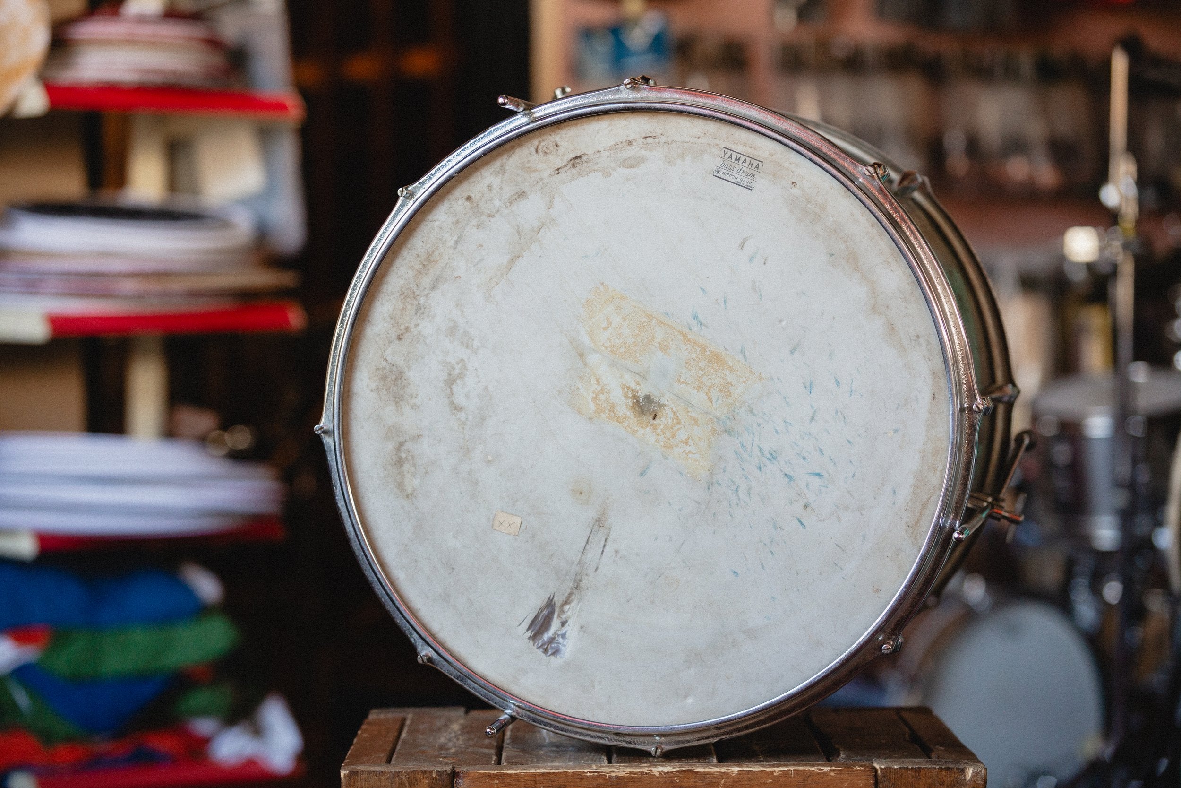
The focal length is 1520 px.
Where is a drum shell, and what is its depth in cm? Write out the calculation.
Location: (957, 369)
Edge pixels: (343, 510), (995, 326)
Size in pixels = √((995 − 343)² + (510 − 326)²) = 677 px
True size ≈ 56.1 cm
Distance from the camera = focal length × true size / size in pixels = 1520 × 56.1 / 677 = 126.0 cm
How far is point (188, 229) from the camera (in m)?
1.866
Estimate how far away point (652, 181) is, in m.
1.280
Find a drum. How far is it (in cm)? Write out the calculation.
Location: (663, 413)
Edge pixels: (341, 508), (993, 310)
Size in pixels = √((993 − 341)² + (508 − 310)²) = 681 px
True size ≈ 57.9 cm
Distance from the camera = focal length × true size / size in pixels = 1520 × 57.9 / 681 = 129.2 cm
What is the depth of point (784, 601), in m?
1.271
